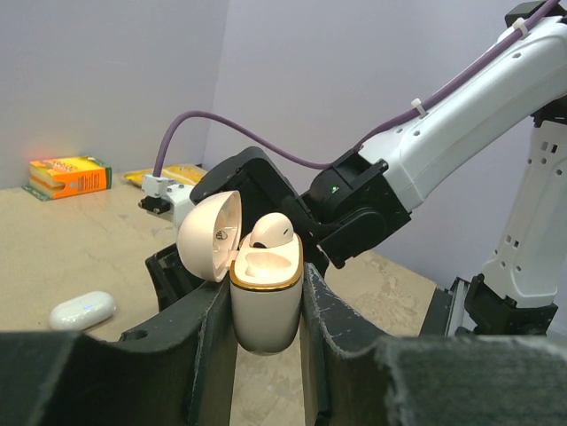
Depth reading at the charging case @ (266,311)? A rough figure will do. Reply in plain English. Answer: Its depth is about 4 inches.
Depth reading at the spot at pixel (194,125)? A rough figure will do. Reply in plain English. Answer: Its depth is about 37 inches.
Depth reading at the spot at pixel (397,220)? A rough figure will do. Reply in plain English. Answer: Its depth is about 11 inches.
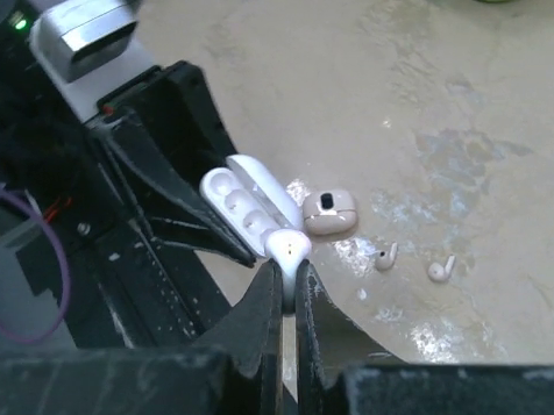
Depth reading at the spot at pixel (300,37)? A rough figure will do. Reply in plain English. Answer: Its depth is about 23 inches.
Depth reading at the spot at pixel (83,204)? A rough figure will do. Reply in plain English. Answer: Its depth is about 21 inches.
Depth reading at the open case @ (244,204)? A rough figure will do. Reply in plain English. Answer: Its depth is about 11 inches.
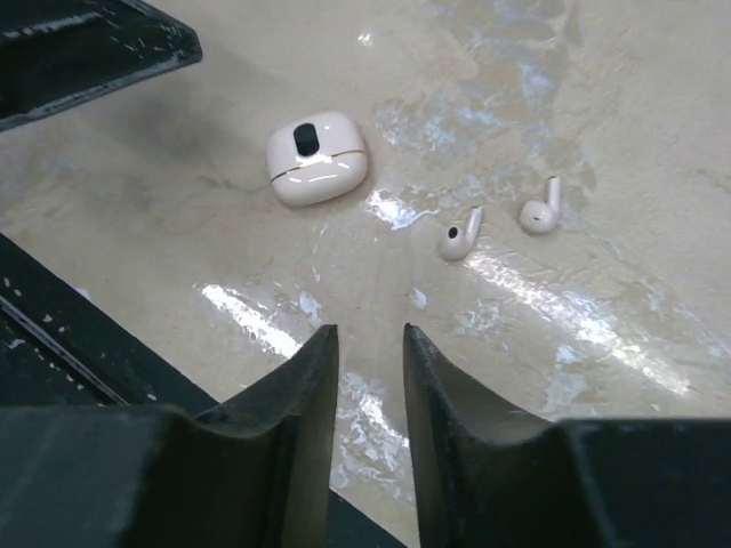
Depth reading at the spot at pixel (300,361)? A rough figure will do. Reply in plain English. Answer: Its depth is about 4 inches.
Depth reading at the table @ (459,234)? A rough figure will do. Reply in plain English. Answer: Its depth is about 9 inches.
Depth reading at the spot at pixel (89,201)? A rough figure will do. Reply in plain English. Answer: Its depth is about 11 inches.
